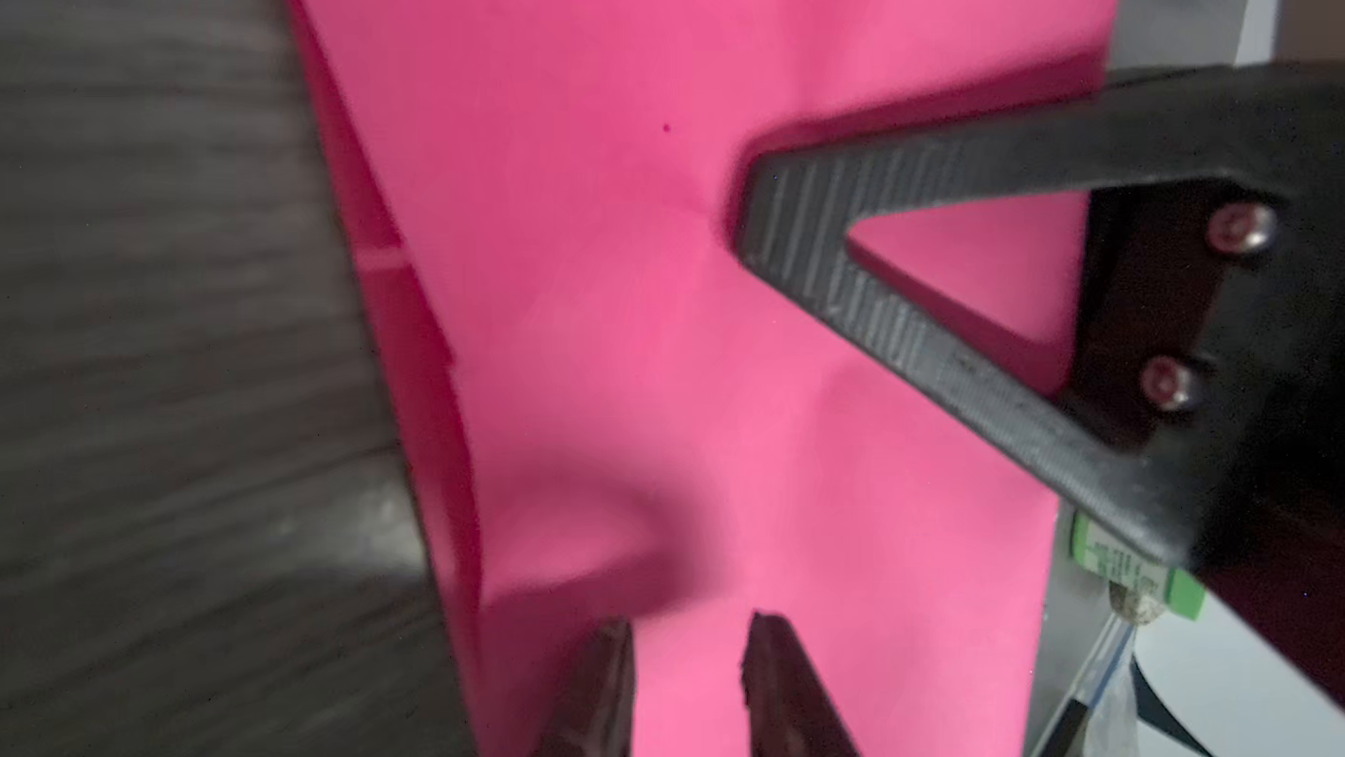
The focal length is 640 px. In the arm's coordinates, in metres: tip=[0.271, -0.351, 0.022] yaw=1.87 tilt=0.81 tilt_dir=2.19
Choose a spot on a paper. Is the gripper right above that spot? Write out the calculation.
Paper: at (639, 42)
Spot straight below the gripper: (667, 647)
Gap right in the image ~ -0.008 m
Gap up in the image ~ 0.080 m
Image right, in the arm's axes = (cos(yaw), sin(yaw)) = (cos(1.87), sin(1.87)) = (-0.295, 0.956)
Image up, in the arm's axes = (-sin(yaw), cos(yaw)) = (-0.956, -0.295)
Move = gap right * image right + gap up * image up = -0.008 * (-0.295, 0.956) + 0.080 * (-0.956, -0.295) = (-0.074, -0.031) m
Goal = tip + move = (0.271, -0.351) + (-0.074, -0.031) = (0.197, -0.382) m
Distance to move = sqrt((-0.074)**2 + (-0.031)**2) = 0.080 m
Lined up (within 0.02 m)? 0.080 >= 0.02, so no
